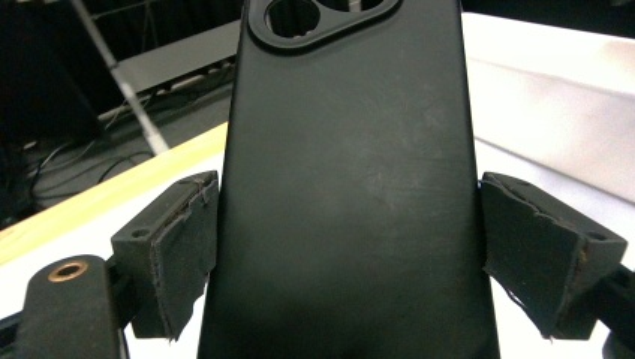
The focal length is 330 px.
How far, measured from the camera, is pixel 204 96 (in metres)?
1.946

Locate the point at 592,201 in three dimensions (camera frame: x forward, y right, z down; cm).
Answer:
(28.3, 24.1, 1.8)

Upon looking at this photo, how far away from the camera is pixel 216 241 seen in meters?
0.087

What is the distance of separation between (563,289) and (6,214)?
5.614ft

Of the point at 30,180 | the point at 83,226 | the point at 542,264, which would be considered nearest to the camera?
the point at 542,264

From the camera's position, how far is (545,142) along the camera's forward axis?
30.0 centimetres

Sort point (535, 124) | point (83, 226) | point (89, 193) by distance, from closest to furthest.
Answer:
1. point (535, 124)
2. point (83, 226)
3. point (89, 193)

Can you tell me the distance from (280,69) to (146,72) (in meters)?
1.677

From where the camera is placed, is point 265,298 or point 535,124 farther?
point 535,124

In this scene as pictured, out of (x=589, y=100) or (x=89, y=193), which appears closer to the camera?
(x=589, y=100)

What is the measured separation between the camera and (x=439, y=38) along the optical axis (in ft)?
0.325

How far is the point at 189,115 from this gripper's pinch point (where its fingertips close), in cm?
187.2

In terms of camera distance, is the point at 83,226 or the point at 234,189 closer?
the point at 234,189

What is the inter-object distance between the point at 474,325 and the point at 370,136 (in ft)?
0.176

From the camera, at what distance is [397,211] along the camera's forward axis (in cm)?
8.5

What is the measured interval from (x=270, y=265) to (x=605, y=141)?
30.8cm

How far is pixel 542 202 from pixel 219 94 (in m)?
2.047

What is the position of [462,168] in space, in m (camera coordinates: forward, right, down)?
(0.086, 0.038, -0.003)

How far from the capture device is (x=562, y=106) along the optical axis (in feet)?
0.889

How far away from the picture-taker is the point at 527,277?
0.071 meters

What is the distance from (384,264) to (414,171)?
26mm

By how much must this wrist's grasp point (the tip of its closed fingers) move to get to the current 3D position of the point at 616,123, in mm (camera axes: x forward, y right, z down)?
(135, 221, -51)

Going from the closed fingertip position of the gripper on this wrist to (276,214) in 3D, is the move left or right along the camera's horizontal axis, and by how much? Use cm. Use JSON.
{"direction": "left", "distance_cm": 2.1}

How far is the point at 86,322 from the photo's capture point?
0.048 meters

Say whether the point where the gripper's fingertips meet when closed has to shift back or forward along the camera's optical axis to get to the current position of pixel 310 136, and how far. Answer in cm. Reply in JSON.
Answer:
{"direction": "back", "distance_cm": 2.2}

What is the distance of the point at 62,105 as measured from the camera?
1.395 m

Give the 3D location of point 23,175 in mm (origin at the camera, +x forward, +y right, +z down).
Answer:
(1461, -1333, -21)
